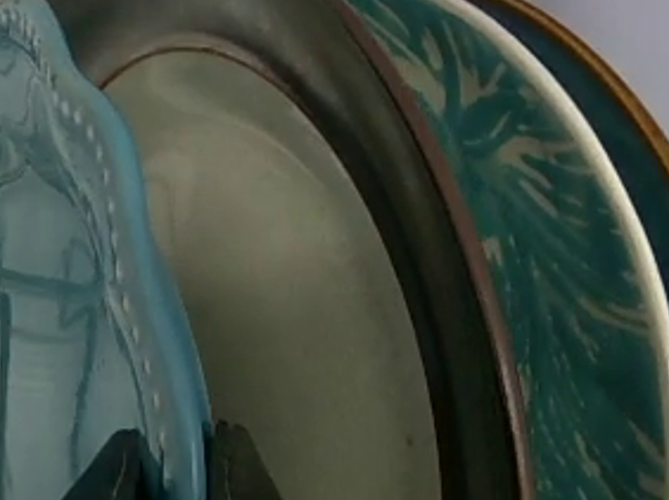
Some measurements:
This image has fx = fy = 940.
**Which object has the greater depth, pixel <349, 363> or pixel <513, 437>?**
pixel <349, 363>

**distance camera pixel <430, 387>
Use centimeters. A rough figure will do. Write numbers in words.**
fourteen centimetres

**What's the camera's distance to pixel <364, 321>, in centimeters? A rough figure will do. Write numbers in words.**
fifteen centimetres

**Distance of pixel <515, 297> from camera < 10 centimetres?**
no

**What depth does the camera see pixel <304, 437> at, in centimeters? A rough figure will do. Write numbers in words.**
sixteen centimetres

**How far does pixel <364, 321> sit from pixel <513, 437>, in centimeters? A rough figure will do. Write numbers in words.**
three centimetres

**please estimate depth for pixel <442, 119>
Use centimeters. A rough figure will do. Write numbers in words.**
twenty centimetres

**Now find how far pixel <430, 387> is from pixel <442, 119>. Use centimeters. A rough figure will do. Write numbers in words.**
eight centimetres

